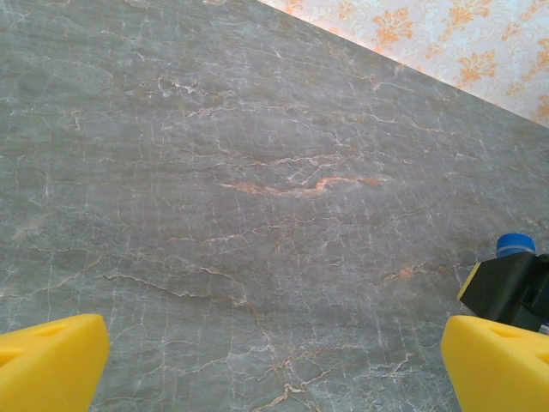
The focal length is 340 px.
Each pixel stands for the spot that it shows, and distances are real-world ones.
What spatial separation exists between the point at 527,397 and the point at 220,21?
45.3 cm

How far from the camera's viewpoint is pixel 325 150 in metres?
0.357

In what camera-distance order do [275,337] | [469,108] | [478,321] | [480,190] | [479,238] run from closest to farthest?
[478,321]
[275,337]
[479,238]
[480,190]
[469,108]

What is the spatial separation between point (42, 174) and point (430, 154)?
401 millimetres

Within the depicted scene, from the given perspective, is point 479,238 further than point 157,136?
Yes

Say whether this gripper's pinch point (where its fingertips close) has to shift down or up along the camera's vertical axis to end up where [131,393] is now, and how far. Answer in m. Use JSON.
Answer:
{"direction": "down", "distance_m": 0.078}

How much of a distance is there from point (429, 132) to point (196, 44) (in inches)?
12.06

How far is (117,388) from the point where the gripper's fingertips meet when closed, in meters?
0.160

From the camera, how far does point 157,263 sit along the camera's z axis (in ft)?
0.804

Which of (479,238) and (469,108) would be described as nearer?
(479,238)

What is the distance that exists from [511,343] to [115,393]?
209mm

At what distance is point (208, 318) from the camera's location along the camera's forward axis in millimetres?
237

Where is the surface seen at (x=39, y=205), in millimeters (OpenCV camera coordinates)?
(-166, -1, 239)

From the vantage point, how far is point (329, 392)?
0.237 metres

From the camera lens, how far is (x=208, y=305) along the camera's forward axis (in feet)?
0.792

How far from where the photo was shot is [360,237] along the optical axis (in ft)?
1.031

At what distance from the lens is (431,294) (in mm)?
306

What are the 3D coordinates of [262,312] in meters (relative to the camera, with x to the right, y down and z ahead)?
(-0.006, 0.079, 0.251)

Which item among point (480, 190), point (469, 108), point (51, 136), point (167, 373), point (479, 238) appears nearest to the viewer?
point (167, 373)

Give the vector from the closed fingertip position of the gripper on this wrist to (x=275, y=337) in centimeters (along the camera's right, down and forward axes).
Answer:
(0.3, 6.0, 15.1)

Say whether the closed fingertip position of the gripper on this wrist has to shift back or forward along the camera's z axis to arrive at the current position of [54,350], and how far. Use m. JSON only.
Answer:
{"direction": "back", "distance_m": 0.021}

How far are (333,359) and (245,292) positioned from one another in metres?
0.082

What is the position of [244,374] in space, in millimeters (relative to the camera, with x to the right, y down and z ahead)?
(-18, 113, 226)

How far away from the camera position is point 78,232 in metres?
0.239

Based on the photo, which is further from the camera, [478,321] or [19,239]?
[19,239]

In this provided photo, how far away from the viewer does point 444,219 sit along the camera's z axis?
36.1 cm

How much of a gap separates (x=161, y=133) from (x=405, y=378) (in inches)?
11.32
